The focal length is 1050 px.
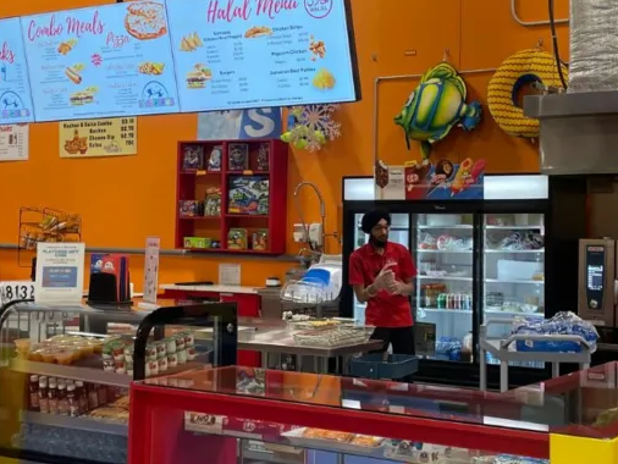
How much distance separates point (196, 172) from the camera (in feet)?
30.6

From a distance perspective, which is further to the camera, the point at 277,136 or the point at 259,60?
the point at 277,136

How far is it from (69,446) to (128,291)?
3.69 ft

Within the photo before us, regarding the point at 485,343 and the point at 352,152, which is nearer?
the point at 485,343

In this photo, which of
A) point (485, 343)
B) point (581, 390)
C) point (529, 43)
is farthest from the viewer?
point (529, 43)

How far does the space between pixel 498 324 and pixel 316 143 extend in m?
2.87

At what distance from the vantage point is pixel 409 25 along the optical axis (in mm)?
8709

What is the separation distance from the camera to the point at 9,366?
173 inches

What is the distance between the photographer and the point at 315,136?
8863mm

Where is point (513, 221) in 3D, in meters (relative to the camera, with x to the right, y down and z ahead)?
(1.48, -0.07, 7.88)

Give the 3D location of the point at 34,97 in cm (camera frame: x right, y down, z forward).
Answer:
(-199, -99, 752)

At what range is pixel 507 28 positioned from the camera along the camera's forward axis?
27.4ft

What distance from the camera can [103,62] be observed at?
7.21m

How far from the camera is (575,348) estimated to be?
5769 millimetres

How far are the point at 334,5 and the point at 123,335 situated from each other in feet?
9.12

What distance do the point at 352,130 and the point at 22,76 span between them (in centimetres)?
277

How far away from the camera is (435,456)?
3.52 metres

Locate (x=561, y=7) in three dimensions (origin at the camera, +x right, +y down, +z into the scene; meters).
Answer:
(1.85, -1.65, 8.14)

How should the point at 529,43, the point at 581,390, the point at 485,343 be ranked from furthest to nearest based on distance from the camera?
the point at 529,43 → the point at 485,343 → the point at 581,390

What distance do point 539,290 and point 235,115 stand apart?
9.97 feet

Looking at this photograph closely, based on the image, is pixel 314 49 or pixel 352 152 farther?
pixel 352 152

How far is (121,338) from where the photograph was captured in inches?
171

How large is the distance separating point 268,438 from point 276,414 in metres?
0.28
